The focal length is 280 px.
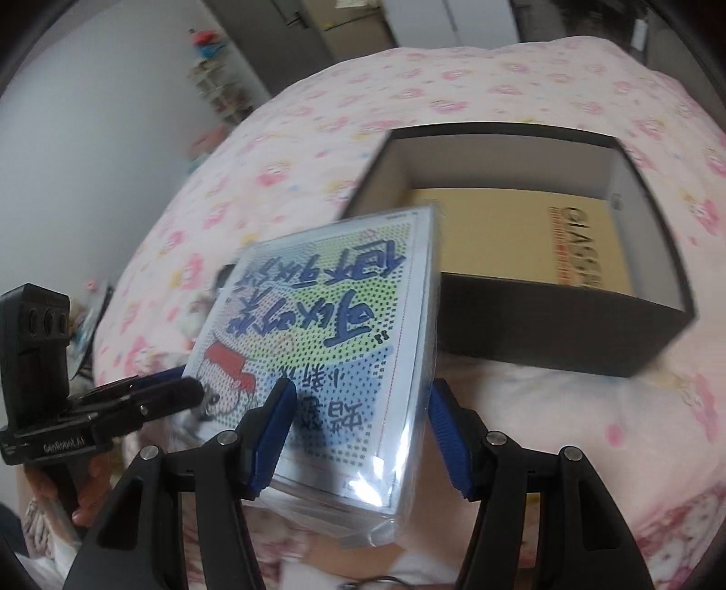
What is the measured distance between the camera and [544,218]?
25.0 cm

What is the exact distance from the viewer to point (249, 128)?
84.8 cm

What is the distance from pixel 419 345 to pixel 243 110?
2.71 m

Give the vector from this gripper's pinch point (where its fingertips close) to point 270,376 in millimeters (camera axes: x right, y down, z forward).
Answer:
(-46, -3, 3)

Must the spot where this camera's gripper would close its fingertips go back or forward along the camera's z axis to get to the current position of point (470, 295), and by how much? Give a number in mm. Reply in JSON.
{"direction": "forward", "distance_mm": 40}

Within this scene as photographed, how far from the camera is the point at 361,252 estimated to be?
0.497ft

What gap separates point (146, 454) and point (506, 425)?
8.45 inches

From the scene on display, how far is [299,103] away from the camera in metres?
0.73

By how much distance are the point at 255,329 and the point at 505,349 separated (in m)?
0.19

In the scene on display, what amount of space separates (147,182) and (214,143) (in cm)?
60.3

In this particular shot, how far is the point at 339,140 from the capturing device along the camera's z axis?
0.52 metres

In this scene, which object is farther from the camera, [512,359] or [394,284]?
[512,359]

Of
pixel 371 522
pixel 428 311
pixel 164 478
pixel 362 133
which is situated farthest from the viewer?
pixel 362 133

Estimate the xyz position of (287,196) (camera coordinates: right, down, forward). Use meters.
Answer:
(-0.130, -0.206, 0.469)

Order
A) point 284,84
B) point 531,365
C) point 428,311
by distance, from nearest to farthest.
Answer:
point 428,311 → point 531,365 → point 284,84

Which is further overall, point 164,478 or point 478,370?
point 478,370

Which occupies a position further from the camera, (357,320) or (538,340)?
(538,340)

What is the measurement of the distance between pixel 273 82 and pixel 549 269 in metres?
3.05

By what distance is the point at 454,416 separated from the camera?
0.09 m

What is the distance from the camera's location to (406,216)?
15.0cm

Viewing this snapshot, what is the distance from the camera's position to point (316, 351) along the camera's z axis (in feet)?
0.42

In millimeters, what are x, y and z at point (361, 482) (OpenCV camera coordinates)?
(1, 63, 88)

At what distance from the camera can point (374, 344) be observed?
12.0 centimetres

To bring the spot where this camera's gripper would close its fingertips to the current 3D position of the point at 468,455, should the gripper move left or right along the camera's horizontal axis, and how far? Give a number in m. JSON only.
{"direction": "right", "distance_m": 0.030}

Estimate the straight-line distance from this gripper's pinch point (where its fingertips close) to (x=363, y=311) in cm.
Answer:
3.6

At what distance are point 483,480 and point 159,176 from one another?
2.44 m

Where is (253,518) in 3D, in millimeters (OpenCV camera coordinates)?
(-84, 167, 164)
